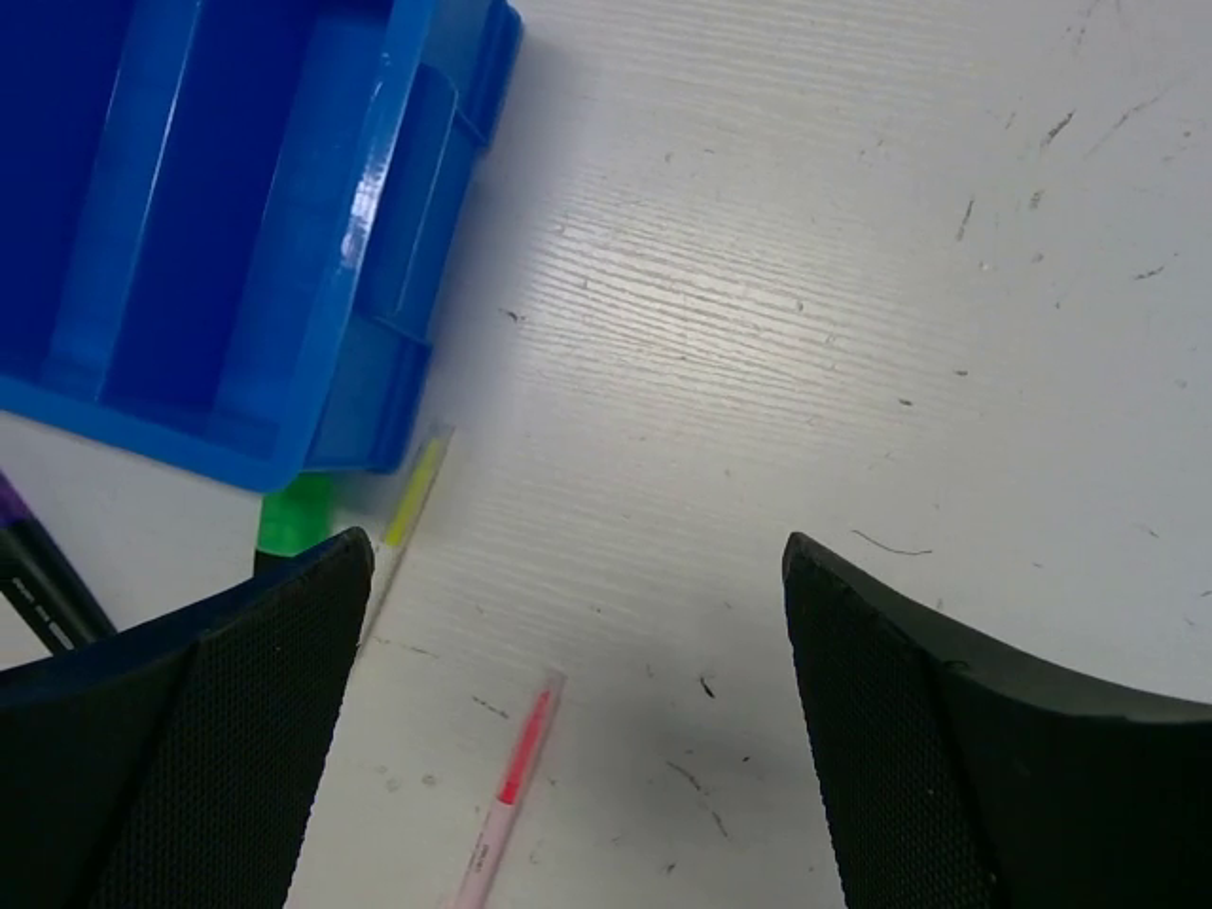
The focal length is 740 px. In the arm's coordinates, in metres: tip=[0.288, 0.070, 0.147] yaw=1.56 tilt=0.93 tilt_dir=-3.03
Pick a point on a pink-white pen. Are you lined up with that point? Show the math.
Pink-white pen: at (499, 824)
Where the gripper would land if lowered straight down: (646, 520)
Error right in the picture ~ -0.057 m
Error up in the picture ~ -0.120 m
Picture right, in the arm's axes = (cos(yaw), sin(yaw)) = (cos(1.56), sin(1.56)) = (0.011, 1.000)
Picture up, in the arm's axes = (-sin(yaw), cos(yaw)) = (-1.000, 0.011)
Move = error right * picture right + error up * picture up = -0.057 * (0.011, 1.000) + (-0.120) * (-1.000, 0.011) = (0.119, -0.058) m
Target = tip + move = (0.288, 0.070) + (0.119, -0.058) = (0.407, 0.012) m
Distance to move = sqrt(0.119**2 + (-0.058)**2) = 0.132 m
Lined up (within 0.02 m)? 0.132 >= 0.02, so no
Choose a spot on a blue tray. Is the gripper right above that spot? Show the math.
Blue tray: at (233, 175)
Where the gripper would land if lowered straight down: (646, 520)
Error right in the picture ~ -0.154 m
Error up in the picture ~ 0.128 m
Picture right, in the arm's axes = (cos(yaw), sin(yaw)) = (cos(1.56), sin(1.56)) = (0.011, 1.000)
Picture up, in the arm's axes = (-sin(yaw), cos(yaw)) = (-1.000, 0.011)
Move = error right * picture right + error up * picture up = -0.154 * (0.011, 1.000) + 0.128 * (-1.000, 0.011) = (-0.130, -0.153) m
Target = tip + move = (0.288, 0.070) + (-0.130, -0.153) = (0.158, -0.083) m
Distance to move = sqrt((-0.130)**2 + (-0.153)**2) = 0.201 m
Lined up (within 0.02 m)? 0.201 >= 0.02, so no
